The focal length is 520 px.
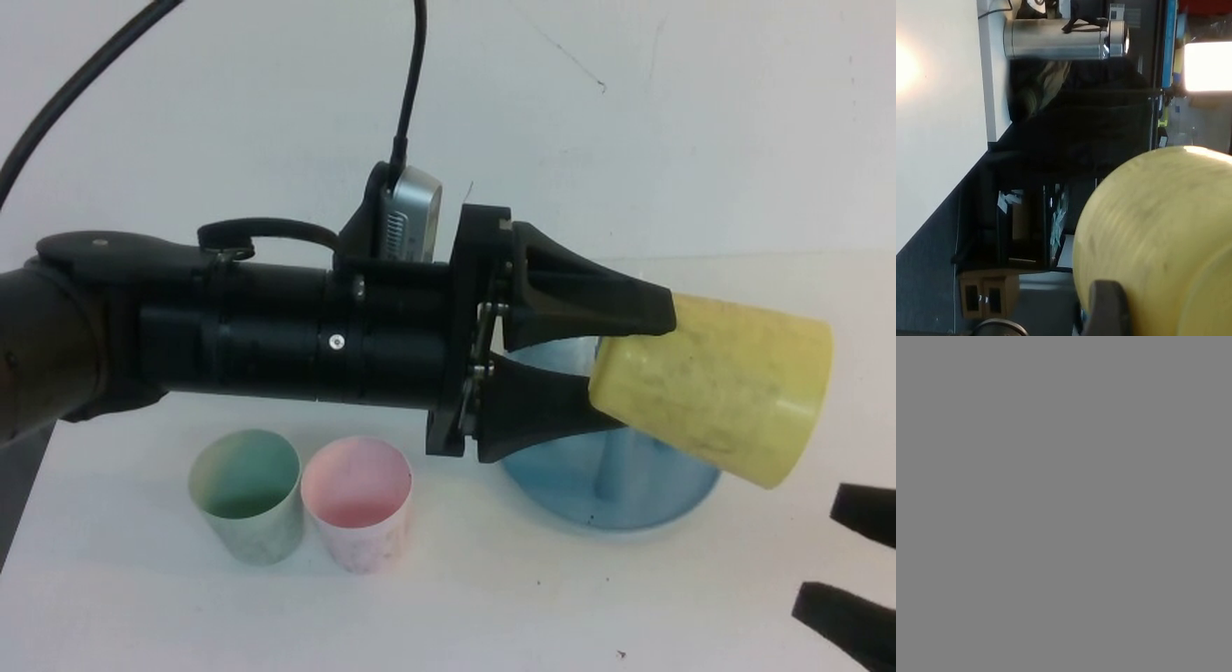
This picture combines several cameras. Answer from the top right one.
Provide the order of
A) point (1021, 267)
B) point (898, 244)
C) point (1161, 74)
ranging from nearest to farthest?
1. point (898, 244)
2. point (1161, 74)
3. point (1021, 267)

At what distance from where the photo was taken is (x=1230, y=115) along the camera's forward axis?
2728 mm

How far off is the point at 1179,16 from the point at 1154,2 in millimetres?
138

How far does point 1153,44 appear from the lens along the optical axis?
8.312 feet

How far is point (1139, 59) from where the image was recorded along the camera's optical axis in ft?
8.386

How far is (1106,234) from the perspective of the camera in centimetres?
13.3

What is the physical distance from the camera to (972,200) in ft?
11.187

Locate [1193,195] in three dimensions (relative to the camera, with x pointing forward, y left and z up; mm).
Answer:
(115, -28, -6)

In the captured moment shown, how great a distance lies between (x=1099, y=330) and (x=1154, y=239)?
31mm

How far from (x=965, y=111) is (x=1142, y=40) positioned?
1.899 metres

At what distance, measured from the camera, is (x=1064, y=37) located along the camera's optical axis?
1.008 m

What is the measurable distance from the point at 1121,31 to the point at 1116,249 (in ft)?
3.107

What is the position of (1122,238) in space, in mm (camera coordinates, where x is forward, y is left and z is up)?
(124, -14, -17)

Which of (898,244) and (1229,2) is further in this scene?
(1229,2)

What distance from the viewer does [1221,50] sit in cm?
135.6

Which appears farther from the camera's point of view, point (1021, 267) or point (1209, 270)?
point (1021, 267)

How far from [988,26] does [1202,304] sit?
0.846 meters

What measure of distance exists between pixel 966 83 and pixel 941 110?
0.373 ft

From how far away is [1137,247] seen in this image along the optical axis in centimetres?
11.5

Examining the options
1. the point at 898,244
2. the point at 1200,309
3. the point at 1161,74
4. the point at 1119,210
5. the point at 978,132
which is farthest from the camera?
the point at 1161,74

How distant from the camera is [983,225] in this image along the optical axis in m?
3.470

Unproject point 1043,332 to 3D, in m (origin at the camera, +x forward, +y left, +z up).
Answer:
(3.896, 0.153, -1.232)

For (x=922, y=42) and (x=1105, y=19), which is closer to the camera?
(x=922, y=42)
